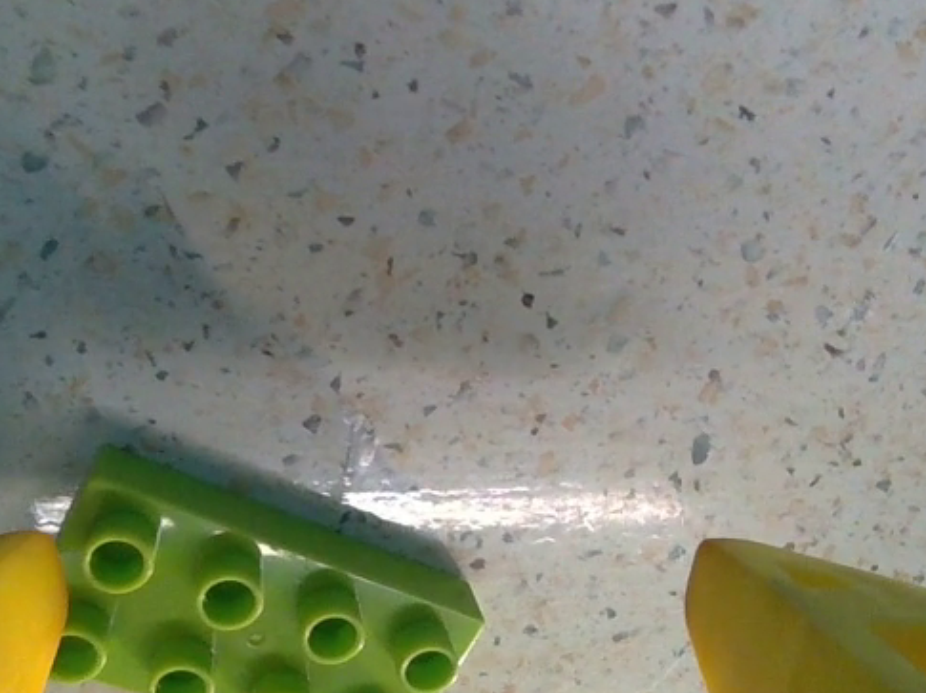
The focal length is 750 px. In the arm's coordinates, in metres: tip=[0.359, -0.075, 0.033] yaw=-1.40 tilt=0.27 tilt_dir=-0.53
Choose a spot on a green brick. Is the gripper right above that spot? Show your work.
Green brick: at (258, 621)
Spot straight below the gripper: (348, 489)
Gap right in the picture ~ -0.015 m
Gap up in the picture ~ -0.015 m
Picture right, in the arm's axes = (cos(yaw), sin(yaw)) = (cos(-1.40), sin(-1.40)) = (0.170, -0.985)
Picture up, in the arm's axes = (-sin(yaw), cos(yaw)) = (0.985, 0.170)
Move = gap right * picture right + gap up * picture up = -0.015 * (0.170, -0.985) + (-0.015) * (0.985, 0.170) = (-0.017, 0.012) m
Target = tip + move = (0.359, -0.075) + (-0.017, 0.012) = (0.342, -0.063) m
Distance to move = sqrt((-0.017)**2 + 0.012**2) = 0.021 m
Lined up (within 0.02 m)? 0.021 >= 0.02, so no
